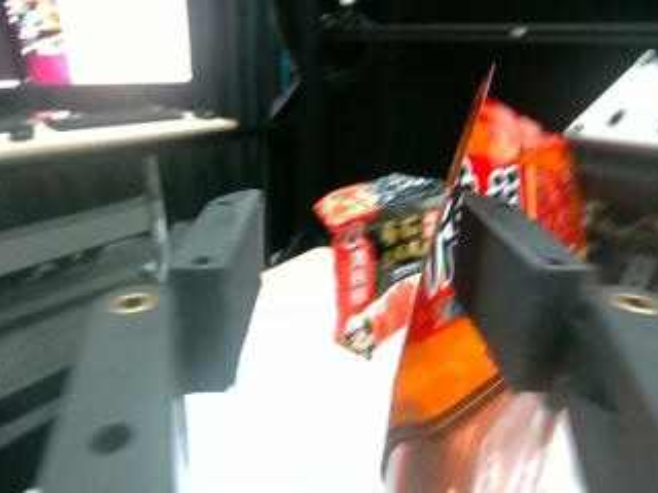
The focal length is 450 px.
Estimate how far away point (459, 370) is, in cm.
14.1
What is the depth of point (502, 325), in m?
0.09
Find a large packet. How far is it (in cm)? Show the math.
Location: (377, 212)
Opposite edges: (340, 344), (384, 177)
Apparent size = sqrt((384 - 340)^2 + (344 - 177)^2) = 173 px
Real size: about 17.0 cm
Depth = focal length * real size / apparent size = 450 * 17.0 / 173 = 44.2 cm
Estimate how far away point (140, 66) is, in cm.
172.8
